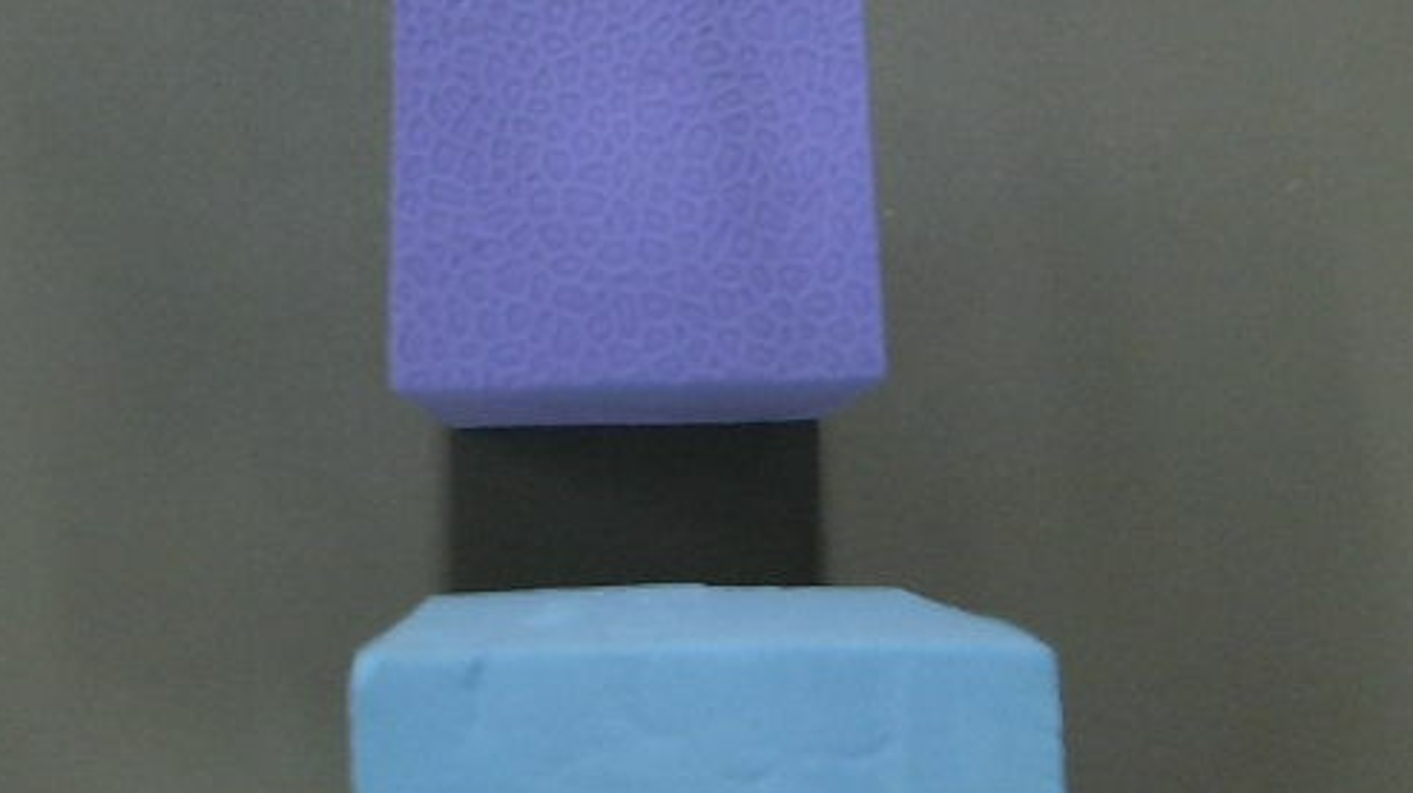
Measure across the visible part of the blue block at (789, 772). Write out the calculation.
Actual span ≈ 5.8 cm
Edges: (351, 772), (1064, 772)
Span in pixels = 1064 - 351 = 713 px
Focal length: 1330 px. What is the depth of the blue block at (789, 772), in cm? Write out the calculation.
Depth = focal length * actual span / span in pixels = 1330 * 5.8 / 713 = 10.8 cm
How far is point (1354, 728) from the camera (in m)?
0.209
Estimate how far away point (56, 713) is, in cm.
21.3
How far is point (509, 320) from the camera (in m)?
0.163
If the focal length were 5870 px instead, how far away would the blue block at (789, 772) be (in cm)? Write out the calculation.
Depth = focal length * actual span / span in pixels = 5870 * 5.8 / 713 = 47.8 cm
